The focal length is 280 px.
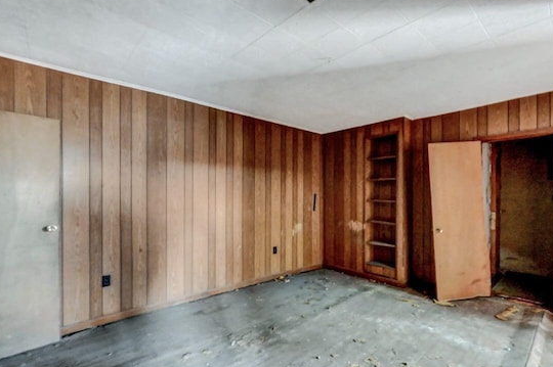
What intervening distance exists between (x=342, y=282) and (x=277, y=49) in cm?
331

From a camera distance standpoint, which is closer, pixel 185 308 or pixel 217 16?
pixel 217 16

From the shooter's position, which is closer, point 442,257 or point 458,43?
point 458,43

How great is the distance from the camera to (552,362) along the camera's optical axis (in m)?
2.04

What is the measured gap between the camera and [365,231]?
14.5 ft

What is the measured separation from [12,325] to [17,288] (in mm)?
285

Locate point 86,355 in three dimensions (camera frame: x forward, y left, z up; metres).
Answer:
(2.27, 1.51, -1.38)

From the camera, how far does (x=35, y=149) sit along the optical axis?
247 cm

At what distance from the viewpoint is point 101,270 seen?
2.80 metres

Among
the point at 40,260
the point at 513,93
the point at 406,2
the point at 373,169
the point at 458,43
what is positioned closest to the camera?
the point at 406,2

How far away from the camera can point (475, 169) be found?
11.1 feet

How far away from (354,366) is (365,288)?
184cm

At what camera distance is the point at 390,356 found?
2.18 m

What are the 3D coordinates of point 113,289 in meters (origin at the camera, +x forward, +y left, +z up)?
(2.86, 1.63, -1.07)

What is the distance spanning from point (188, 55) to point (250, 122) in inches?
69.2

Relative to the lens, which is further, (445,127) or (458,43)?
(445,127)

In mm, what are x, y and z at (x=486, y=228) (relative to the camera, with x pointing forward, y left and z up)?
(3656, -2868, -614)

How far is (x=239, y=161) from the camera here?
3896 millimetres

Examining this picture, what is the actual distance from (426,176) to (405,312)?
1929mm

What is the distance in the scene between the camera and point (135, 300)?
117 inches

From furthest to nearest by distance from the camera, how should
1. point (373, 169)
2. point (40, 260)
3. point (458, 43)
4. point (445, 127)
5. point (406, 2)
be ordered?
point (373, 169) > point (445, 127) > point (40, 260) > point (458, 43) > point (406, 2)

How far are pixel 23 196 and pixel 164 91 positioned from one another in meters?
1.62

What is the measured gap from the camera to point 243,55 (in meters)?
2.27
